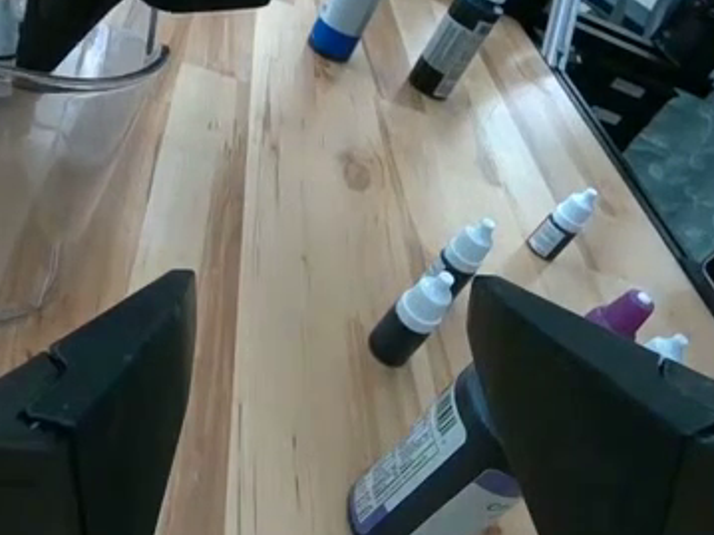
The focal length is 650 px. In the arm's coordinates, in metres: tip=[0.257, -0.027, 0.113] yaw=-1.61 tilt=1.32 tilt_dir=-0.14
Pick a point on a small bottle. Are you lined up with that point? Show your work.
Small bottle: at (557, 229)
Where the gripper would land if lowered vertically: below the picture
Error right in the picture ≈ 0.189 m
Error up in the picture ≈ 0.213 m
Picture right, in the arm's axes = (cos(yaw), sin(yaw)) = (cos(-1.61), sin(-1.61)) = (-0.039, -0.999)
Picture up, in the arm's axes = (-sin(yaw), cos(yaw)) = (0.999, -0.039)
Move = error right × picture right + error up × picture up = 0.189 × (-0.039, -0.999) + 0.213 × (0.999, -0.039) = (0.205, -0.197) m
New position = tip + move = (0.257, -0.027) + (0.205, -0.197) = (0.462, -0.224) m
Distance to move = √(0.205² + (-0.197)²) = 0.284 m
Lined up (within 0.02 m)? 0.284 ≥ 0.02, so no
